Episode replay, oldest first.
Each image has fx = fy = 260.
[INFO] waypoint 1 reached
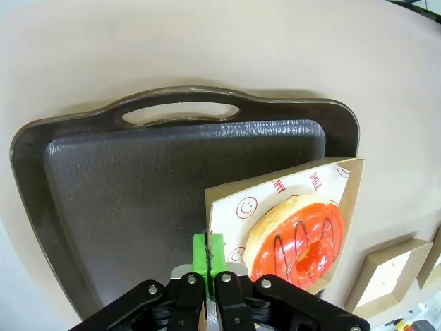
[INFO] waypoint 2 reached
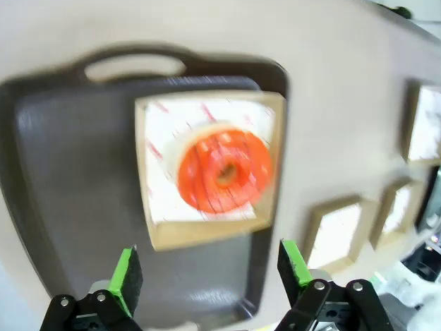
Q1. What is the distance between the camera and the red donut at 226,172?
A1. 24.3 centimetres, roughly.

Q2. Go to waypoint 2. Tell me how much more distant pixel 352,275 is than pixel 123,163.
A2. It's 26.3 centimetres deeper.

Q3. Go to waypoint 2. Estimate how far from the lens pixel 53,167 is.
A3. The depth is 21.4 centimetres.

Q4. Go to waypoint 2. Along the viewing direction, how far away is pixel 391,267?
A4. 76.2 centimetres.

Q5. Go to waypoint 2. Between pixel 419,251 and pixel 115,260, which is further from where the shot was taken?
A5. Pixel 419,251 lies farther out.

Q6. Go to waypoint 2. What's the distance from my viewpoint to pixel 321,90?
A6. Depth: 29.1 centimetres.

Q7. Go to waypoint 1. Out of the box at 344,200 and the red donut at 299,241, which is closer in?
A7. That's the red donut.

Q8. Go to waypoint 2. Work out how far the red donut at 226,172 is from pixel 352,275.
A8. approx 46.8 centimetres

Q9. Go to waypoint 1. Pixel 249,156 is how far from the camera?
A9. It's 21.7 centimetres away.

